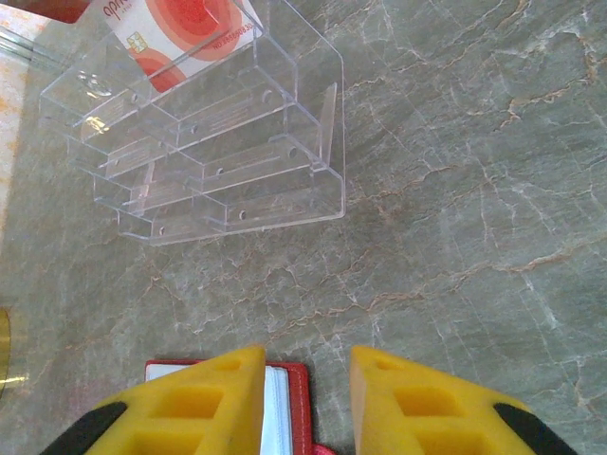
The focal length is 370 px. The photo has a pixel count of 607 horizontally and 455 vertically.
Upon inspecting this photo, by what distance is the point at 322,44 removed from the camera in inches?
9.51

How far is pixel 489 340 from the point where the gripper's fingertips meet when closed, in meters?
0.102

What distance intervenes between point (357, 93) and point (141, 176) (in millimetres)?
203

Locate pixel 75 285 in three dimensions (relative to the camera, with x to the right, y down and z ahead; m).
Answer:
(-0.257, 0.068, 0.407)

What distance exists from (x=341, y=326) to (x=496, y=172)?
109 mm

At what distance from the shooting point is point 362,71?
0.720 feet

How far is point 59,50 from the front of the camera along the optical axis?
1.899 ft

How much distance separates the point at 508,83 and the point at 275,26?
0.579 ft

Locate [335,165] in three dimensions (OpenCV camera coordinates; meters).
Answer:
(0.017, -0.035, 0.220)

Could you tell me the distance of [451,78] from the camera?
0.186 meters

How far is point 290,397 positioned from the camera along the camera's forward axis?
0.208 metres

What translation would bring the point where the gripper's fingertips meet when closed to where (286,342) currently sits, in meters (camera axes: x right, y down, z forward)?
(-0.013, 0.036, 0.128)

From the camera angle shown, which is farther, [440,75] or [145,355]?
[145,355]

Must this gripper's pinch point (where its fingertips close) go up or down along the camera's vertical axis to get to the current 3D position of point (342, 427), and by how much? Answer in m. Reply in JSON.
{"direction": "down", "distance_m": 0.070}

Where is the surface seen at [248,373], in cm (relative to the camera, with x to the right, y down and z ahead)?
(-1.2, 3.0, 7.5)

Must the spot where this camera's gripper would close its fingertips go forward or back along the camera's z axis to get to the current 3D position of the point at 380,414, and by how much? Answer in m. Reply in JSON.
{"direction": "back", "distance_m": 0.033}

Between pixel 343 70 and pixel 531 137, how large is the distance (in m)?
0.116

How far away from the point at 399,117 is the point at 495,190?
65 millimetres

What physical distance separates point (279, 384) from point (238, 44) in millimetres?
182

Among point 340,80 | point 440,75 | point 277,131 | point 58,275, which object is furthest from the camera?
point 58,275

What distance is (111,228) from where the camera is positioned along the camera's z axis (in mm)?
377

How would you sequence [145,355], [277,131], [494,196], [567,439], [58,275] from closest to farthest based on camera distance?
[567,439] < [494,196] < [277,131] < [145,355] < [58,275]

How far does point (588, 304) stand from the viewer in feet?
0.458

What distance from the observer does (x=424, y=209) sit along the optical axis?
184mm

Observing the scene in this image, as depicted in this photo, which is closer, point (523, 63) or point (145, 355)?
point (523, 63)

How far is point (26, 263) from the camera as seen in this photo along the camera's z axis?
1.679ft

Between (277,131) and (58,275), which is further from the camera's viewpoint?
(58,275)
